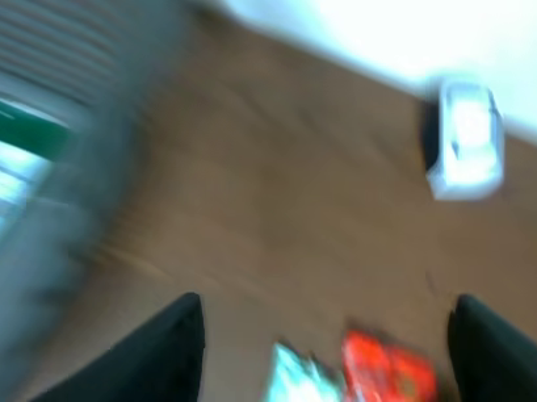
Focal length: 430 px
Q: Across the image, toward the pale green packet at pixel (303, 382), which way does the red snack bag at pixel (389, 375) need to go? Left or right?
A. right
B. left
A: B
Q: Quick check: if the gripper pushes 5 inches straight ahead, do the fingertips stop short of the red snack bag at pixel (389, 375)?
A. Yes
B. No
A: A
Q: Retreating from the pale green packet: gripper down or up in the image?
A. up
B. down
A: A
